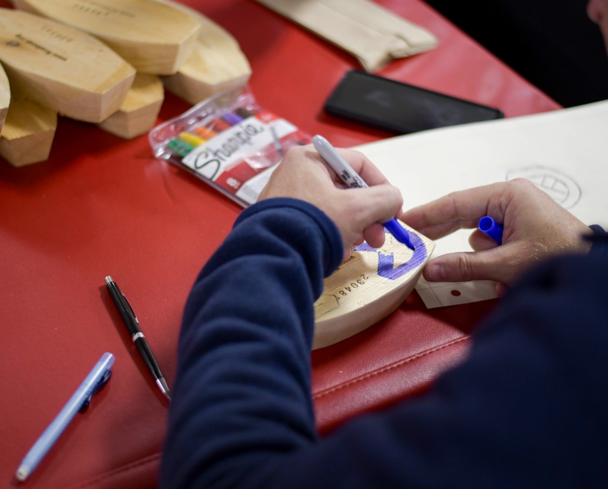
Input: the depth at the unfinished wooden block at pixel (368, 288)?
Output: 604 mm
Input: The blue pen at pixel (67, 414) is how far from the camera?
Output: 530 mm
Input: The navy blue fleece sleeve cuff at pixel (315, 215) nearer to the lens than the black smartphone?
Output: yes
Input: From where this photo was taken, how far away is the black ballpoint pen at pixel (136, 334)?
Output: 580 mm
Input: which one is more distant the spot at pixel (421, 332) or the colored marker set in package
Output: the colored marker set in package
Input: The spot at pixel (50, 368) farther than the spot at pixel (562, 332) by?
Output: 141 mm
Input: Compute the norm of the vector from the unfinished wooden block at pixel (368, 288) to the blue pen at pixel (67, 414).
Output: 231 mm
